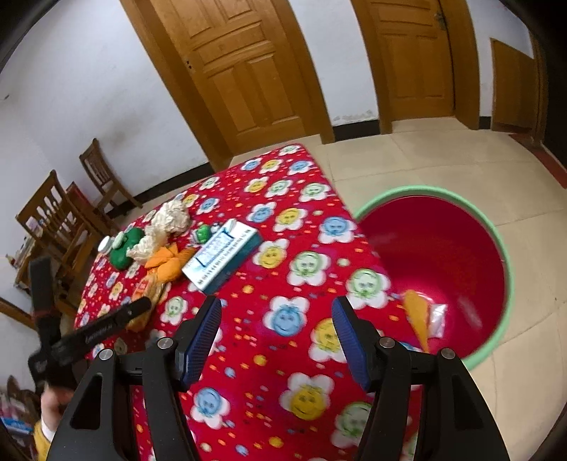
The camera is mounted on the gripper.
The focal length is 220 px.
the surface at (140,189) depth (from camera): 184cm
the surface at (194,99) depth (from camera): 130cm
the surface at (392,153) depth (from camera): 117cm
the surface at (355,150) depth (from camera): 129cm
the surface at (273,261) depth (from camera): 22cm
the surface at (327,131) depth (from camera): 137cm
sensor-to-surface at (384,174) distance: 107cm
